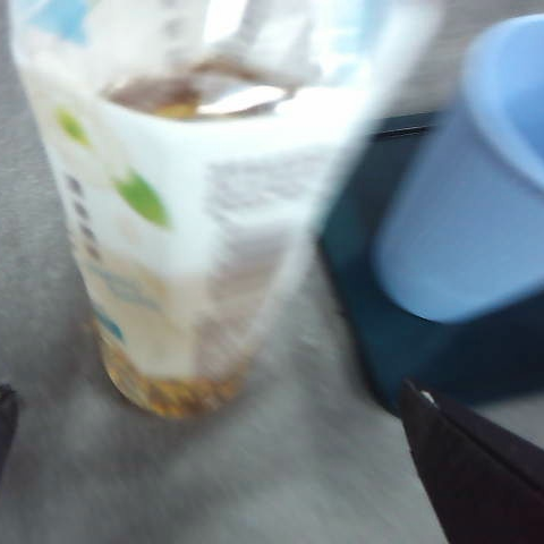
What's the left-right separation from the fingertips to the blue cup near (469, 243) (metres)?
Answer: Right 0.092 metres.
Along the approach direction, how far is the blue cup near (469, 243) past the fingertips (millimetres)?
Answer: Roughly 73 millimetres.
